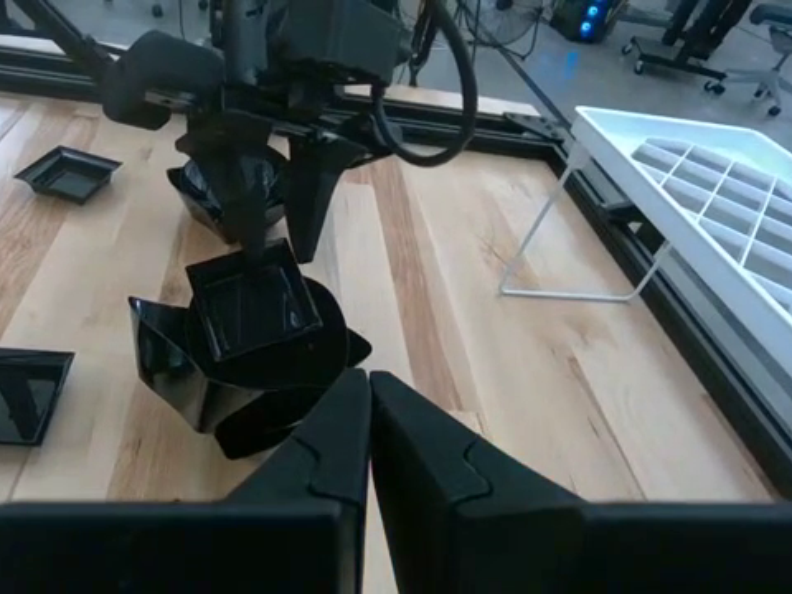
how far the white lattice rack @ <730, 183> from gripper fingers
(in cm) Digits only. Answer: 32.4
